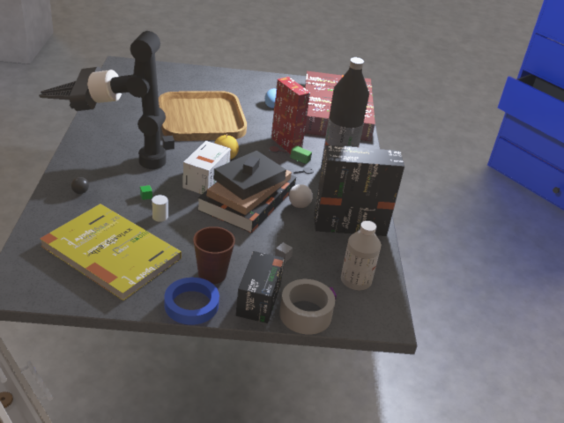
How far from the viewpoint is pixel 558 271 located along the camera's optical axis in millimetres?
2500

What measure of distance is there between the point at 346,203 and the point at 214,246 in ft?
1.04

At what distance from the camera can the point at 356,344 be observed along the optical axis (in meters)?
1.28

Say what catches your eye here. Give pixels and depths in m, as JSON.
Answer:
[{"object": "block", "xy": [300, 154], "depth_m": 1.745}]

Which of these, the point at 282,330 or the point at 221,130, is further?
the point at 221,130

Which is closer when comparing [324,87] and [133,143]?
[133,143]

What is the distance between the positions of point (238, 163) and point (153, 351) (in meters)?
0.75

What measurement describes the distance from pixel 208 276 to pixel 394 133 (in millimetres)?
2059

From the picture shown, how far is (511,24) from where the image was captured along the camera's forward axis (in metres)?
4.61

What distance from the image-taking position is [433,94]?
3596 mm

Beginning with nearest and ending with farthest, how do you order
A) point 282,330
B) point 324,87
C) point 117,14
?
point 282,330, point 324,87, point 117,14

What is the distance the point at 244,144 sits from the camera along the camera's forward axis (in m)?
1.80

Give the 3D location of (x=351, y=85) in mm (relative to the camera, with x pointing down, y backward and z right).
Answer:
(-298, -1565, 163)

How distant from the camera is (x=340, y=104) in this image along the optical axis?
5.208ft

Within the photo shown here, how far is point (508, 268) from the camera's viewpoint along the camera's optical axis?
2.49 metres

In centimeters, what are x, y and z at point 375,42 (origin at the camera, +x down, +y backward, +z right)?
(-104.0, -409.4, 57.8)

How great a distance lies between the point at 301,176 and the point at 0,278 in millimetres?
756

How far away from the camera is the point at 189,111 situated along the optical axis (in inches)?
75.08
